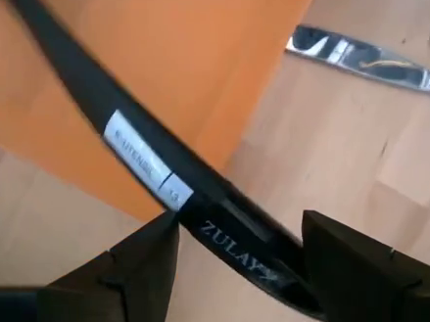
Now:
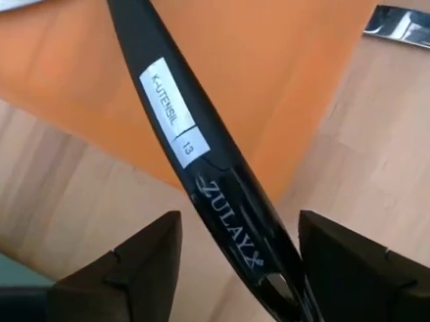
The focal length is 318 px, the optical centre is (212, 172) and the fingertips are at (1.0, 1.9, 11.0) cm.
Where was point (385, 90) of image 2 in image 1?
[308, 105]
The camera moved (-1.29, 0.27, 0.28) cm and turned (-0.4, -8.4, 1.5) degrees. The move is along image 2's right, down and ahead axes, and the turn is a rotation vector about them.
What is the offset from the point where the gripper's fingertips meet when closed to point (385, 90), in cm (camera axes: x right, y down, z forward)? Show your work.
Same point in image 1: (308, 105)
Lens distortion: small
Without the rotation = (308, 105) rotated by (0.4, 8.4, -1.5) degrees = (360, 95)
Disparity in x = 360 - 385 = -25 px
Pixels from centre = 360 - 212 = 148 px
Depth = (focal length × move right - pixels from centre × move ahead) / disparity = (318 × (-1.29) - 148 × 0.28) / (-25) = (-410.22 - 41.44) / (-25) = -451.66 / (-25) = 18.1 cm
Right of the camera = (x - centre x) × depth / focal length = (385 - 212) × 18.1 / 318 = 9.8 cm
Down from the camera = (y - centre y) × depth / focal length = (90 - 172) × 18.1 / 318 = -4.7 cm
From the fingertips = (right, down, depth) - fingertips = (9.8, -4.7, 18.1) - (1.0, 1.9, 11.0) = (8.8, -6.6, 7.1) cm
Between the fingers? no
